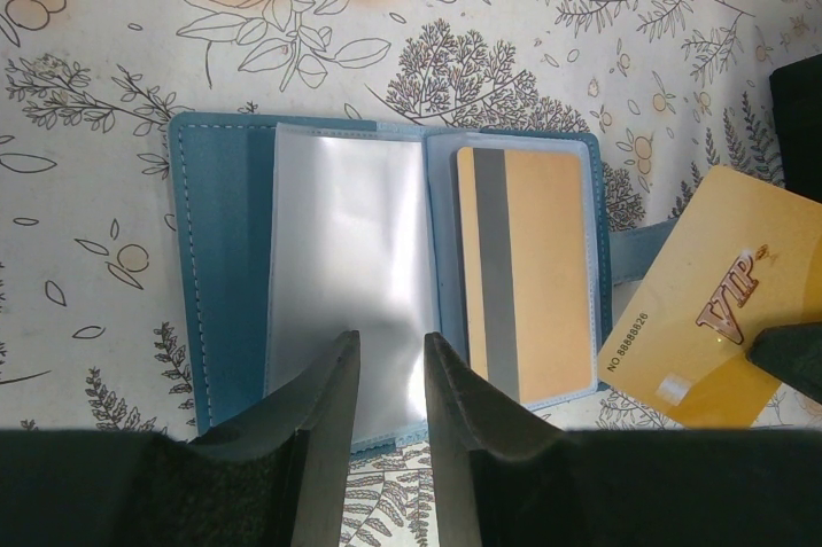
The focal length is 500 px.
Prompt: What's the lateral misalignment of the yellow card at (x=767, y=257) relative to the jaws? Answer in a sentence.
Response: My estimate is 12.2 centimeters to the right.

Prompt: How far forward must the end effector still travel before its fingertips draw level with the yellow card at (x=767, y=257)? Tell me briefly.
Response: Roughly 2.6 centimeters.

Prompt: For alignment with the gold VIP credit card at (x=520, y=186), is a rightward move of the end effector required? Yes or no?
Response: Yes

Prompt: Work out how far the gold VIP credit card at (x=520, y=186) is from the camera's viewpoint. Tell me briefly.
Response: 16.5 centimeters from the camera.

